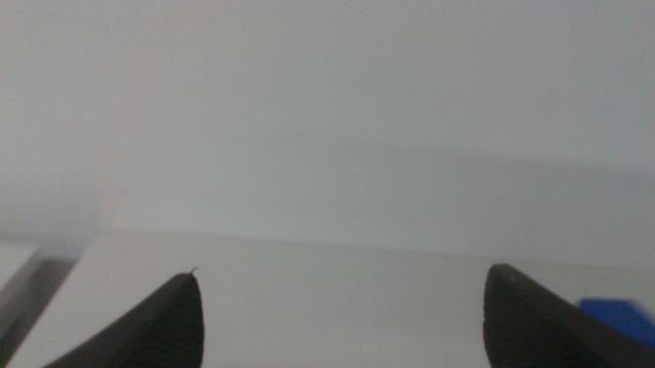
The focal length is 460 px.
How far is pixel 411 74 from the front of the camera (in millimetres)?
603

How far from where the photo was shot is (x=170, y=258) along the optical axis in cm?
60.2

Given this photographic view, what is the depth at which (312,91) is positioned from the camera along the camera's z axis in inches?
23.28

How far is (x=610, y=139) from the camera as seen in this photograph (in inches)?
26.40

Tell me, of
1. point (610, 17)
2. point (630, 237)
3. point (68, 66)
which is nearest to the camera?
point (68, 66)

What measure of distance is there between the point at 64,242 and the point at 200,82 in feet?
0.989

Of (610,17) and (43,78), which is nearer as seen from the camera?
(43,78)

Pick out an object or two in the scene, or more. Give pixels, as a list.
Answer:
- blue cube [619,317]

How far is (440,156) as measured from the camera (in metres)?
0.656

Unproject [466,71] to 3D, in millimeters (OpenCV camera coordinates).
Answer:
(175, -152, 609)

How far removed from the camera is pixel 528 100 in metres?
0.634

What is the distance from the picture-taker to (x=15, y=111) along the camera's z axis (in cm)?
56.5

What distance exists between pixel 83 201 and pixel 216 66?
260 millimetres

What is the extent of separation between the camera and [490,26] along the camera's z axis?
58.2 cm

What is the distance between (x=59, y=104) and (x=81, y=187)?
0.365 feet

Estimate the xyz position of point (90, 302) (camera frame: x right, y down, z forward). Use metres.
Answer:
(-0.264, 0.126, 0.507)

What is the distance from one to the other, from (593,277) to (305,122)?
0.491 m

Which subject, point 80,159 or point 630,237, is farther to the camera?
point 630,237
